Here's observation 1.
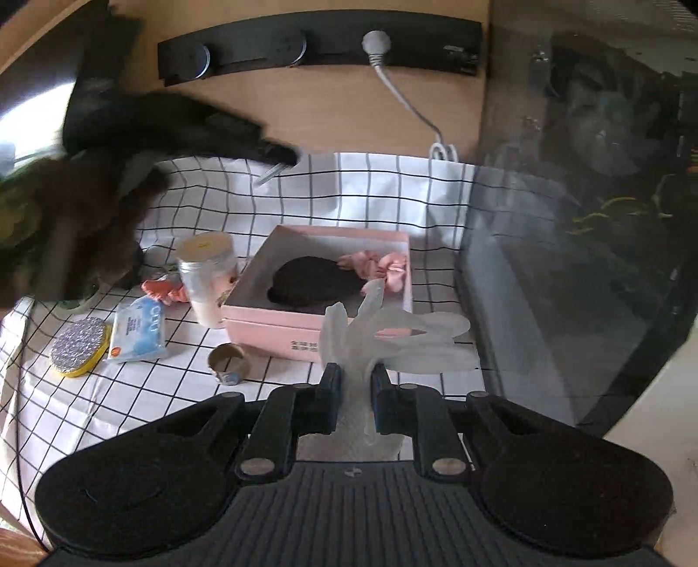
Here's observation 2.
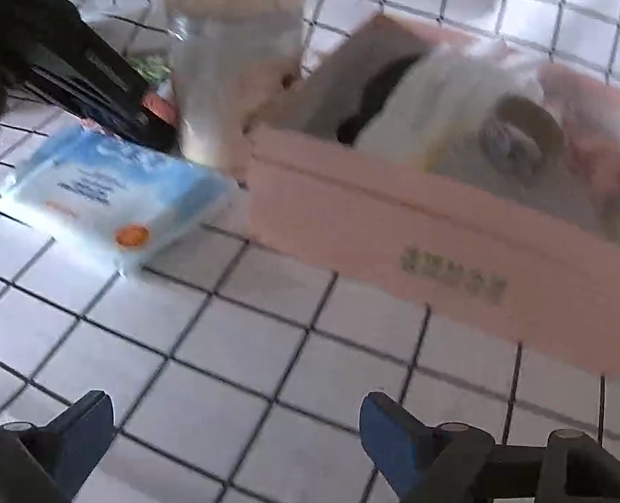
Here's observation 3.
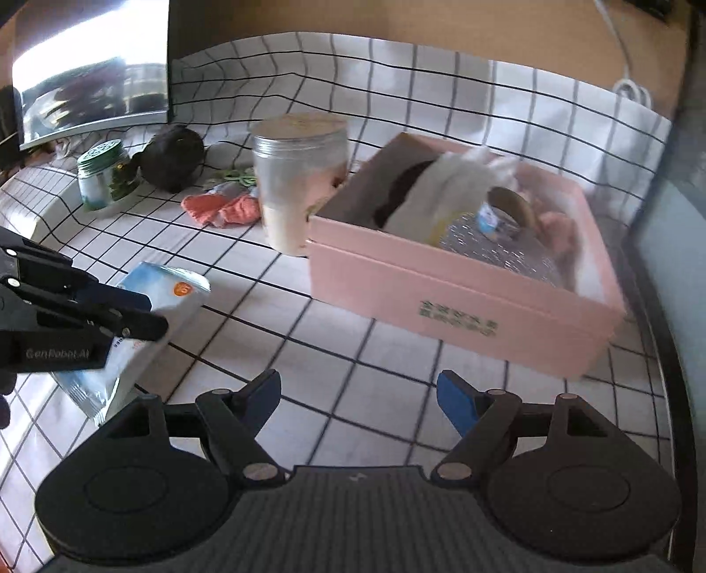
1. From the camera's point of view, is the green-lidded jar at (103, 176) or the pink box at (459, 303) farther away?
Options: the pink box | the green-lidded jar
the green-lidded jar
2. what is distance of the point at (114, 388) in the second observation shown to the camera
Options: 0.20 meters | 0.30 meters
0.20 meters
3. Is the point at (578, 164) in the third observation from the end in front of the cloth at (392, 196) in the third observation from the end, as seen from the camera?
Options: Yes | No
Yes
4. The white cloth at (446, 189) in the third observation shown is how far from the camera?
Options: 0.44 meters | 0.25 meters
0.25 meters
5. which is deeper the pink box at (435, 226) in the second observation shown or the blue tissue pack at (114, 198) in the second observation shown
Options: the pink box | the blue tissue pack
the blue tissue pack
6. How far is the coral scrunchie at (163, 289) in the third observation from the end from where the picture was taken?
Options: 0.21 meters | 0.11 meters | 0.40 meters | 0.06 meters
0.40 meters
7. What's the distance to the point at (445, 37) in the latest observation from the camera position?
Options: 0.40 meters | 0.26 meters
0.26 meters
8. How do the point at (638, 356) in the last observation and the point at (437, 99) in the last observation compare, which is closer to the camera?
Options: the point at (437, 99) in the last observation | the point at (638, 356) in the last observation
the point at (638, 356) in the last observation
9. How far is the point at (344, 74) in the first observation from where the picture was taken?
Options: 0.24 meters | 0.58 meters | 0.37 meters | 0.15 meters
0.37 meters
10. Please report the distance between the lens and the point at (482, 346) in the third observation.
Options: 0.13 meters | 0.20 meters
0.20 meters
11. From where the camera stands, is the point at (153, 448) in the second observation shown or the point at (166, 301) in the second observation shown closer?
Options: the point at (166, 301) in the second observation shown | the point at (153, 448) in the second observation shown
the point at (153, 448) in the second observation shown
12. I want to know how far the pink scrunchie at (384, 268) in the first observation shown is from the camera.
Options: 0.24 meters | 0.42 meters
0.42 meters
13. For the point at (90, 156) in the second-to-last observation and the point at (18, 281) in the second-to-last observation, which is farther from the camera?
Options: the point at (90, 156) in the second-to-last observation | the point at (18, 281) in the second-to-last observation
the point at (90, 156) in the second-to-last observation
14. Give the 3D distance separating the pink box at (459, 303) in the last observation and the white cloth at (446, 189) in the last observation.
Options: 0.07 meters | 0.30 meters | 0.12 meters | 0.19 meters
0.12 meters
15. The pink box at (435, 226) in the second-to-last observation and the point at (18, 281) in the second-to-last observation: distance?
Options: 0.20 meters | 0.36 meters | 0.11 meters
0.20 meters
